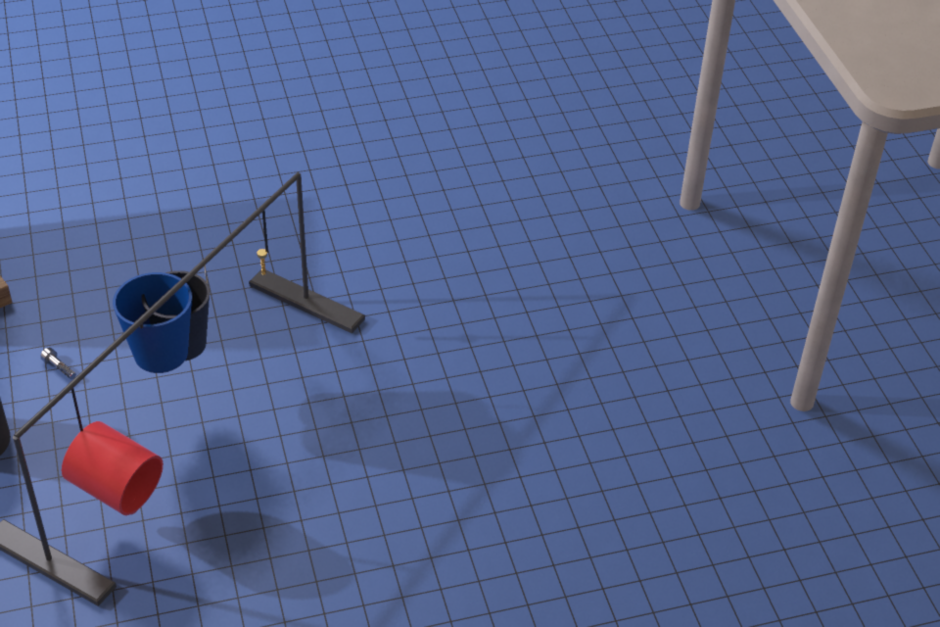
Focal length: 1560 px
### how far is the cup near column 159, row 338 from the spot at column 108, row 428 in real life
0.11 m.

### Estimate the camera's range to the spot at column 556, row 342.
1.97 m.

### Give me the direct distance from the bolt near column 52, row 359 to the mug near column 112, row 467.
0.32 m.

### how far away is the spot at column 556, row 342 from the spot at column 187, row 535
0.52 m.

